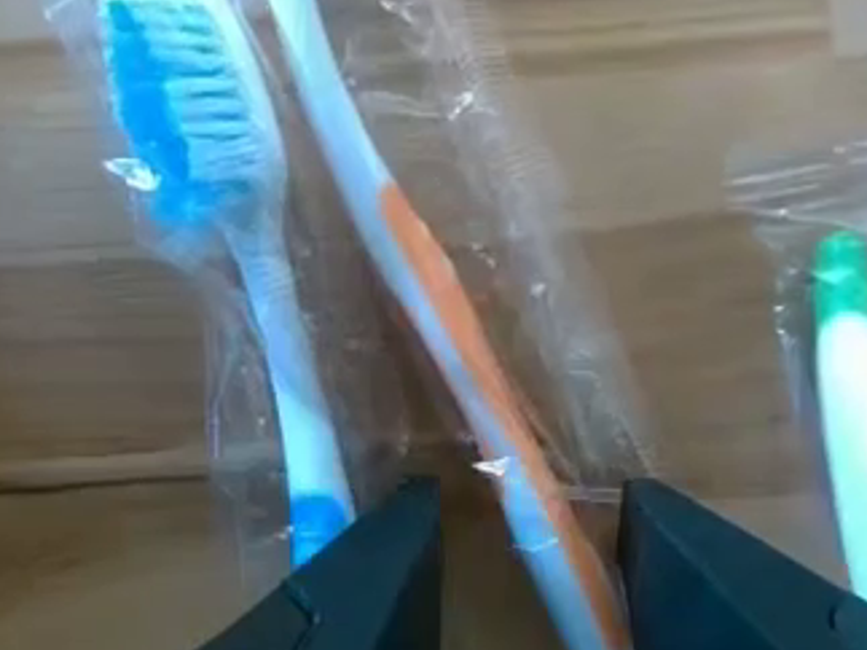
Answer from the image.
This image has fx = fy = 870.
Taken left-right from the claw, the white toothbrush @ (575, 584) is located 0.5 centimetres right.
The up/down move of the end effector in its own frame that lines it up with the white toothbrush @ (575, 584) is 0.4 centimetres down.
